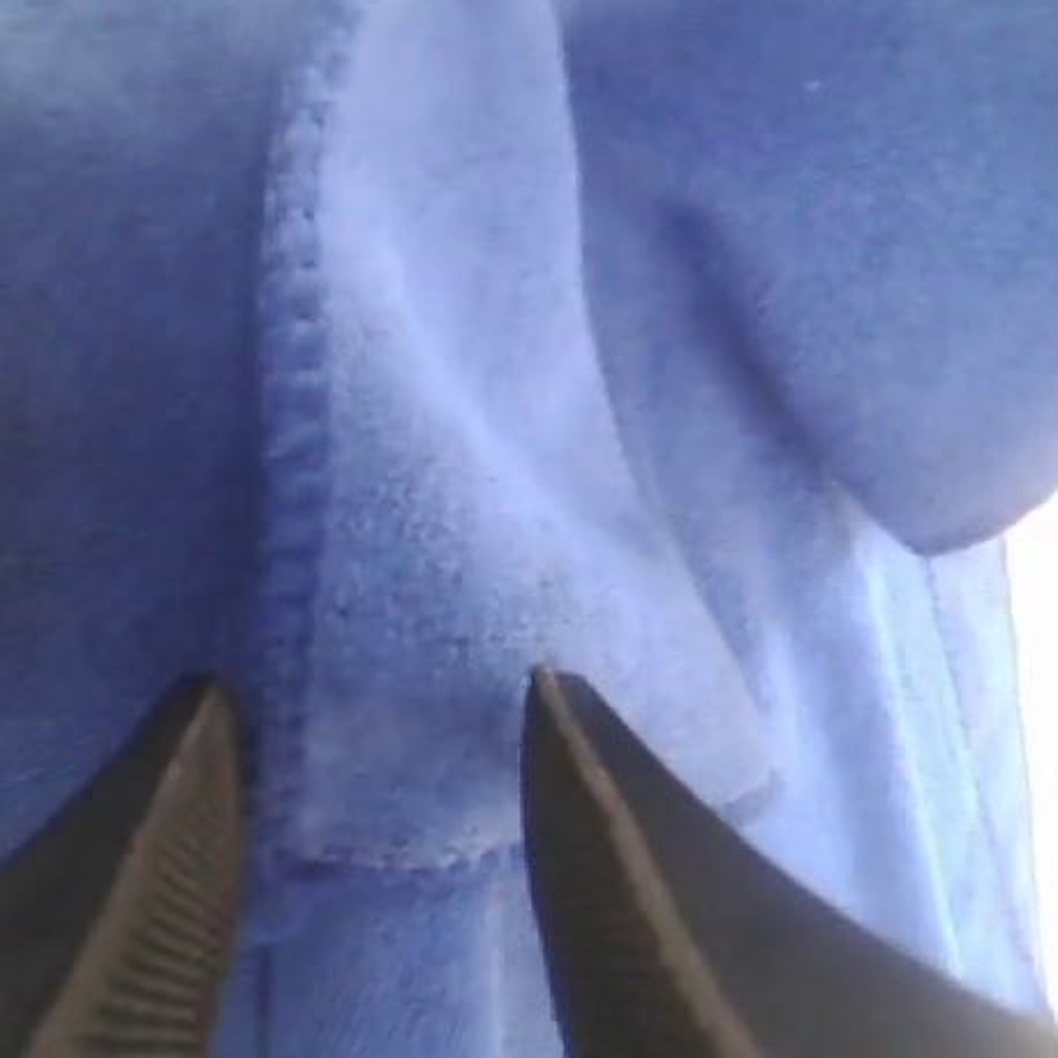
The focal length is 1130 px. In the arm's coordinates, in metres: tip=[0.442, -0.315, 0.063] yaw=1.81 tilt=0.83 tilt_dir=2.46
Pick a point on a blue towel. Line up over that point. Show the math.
Blue towel: at (624, 319)
Where the gripper would land: (366, 752)
Error right in the image ≈ 0.072 m
Error up in the image ≈ 0.061 m
Image right, in the arm's axes = (cos(yaw), sin(yaw)) = (cos(1.81), sin(1.81)) = (-0.237, 0.972)
Image up, in the arm's axes = (-sin(yaw), cos(yaw)) = (-0.972, -0.237)
Move = error right × image right + error up × image up = 0.072 × (-0.237, 0.972) + 0.061 × (-0.972, -0.237) = (-0.076, 0.056) m
Target = tip + move = (0.442, -0.315) + (-0.076, 0.056) = (0.366, -0.259) m
Length of the move = √((-0.076)² + 0.056²) = 0.094 m
Lined up before moving (within 0.02 m)? 0.094 ≥ 0.02, so no
